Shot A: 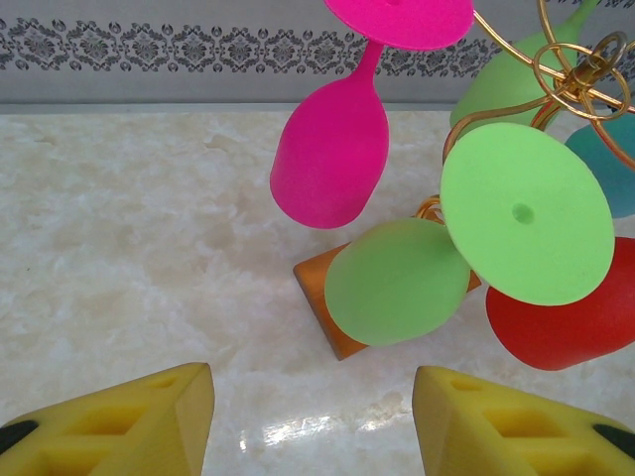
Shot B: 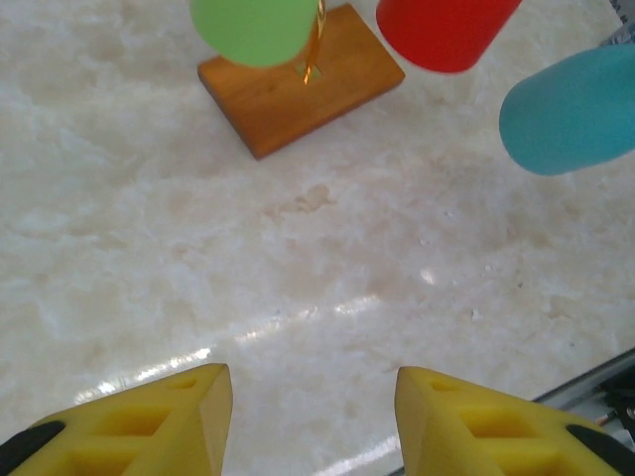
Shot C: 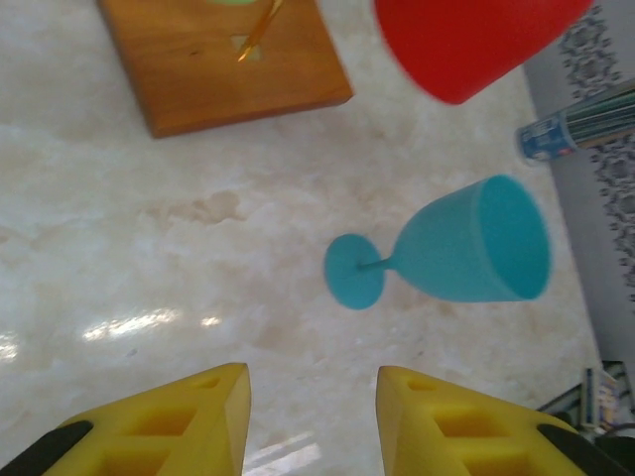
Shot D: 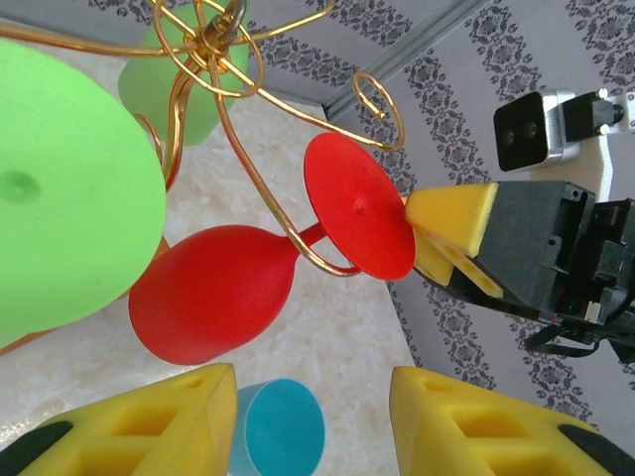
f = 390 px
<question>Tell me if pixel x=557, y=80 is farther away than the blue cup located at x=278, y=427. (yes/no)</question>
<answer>yes</answer>
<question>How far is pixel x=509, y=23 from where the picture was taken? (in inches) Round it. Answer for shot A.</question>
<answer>It's roughly 22 in from the lens.</answer>
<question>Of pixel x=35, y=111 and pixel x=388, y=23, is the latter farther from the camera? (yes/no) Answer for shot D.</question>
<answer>yes</answer>
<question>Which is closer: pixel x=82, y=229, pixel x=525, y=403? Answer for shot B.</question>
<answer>It looks like pixel x=525, y=403 is nearer.</answer>
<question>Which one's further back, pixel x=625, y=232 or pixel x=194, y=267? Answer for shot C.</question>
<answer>Pixel x=625, y=232 is deeper.</answer>
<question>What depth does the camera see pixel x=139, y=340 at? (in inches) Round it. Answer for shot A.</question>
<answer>It's about 16 in away.</answer>
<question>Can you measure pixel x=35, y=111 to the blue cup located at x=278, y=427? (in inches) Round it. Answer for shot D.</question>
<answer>They're about 13 in apart.</answer>
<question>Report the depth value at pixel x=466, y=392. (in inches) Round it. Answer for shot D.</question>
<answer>Around 3 in.</answer>
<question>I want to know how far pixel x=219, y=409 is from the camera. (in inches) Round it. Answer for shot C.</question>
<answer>Pixel x=219, y=409 sits about 3 in away.</answer>
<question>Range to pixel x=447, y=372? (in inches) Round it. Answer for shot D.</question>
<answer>That's 31 in.</answer>
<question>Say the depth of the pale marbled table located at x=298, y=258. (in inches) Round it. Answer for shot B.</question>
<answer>That's 16 in.</answer>
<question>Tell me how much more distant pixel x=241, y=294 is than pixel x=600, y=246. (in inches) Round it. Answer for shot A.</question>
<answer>Just about 12 in.</answer>
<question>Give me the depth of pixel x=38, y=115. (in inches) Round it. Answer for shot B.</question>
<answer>Close to 15 in.</answer>
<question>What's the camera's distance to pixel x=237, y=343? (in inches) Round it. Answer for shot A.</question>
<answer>Maybe 17 in.</answer>
